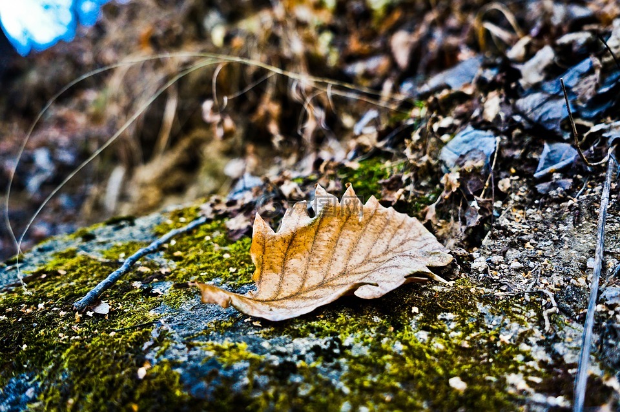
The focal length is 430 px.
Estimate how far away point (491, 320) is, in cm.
14.4
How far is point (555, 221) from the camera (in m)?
0.176
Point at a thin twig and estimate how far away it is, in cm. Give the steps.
Location: (132, 261)
Edge pixels: (73, 307), (206, 216)
Size in pixels = sqrt((206 - 73)^2 + (307 - 216)^2) = 161 px
True size: about 7.0 cm
Distance = focal length * true size / size in pixels = 430 * 7.0 / 161 = 18.7 cm
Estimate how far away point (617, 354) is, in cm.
12.4
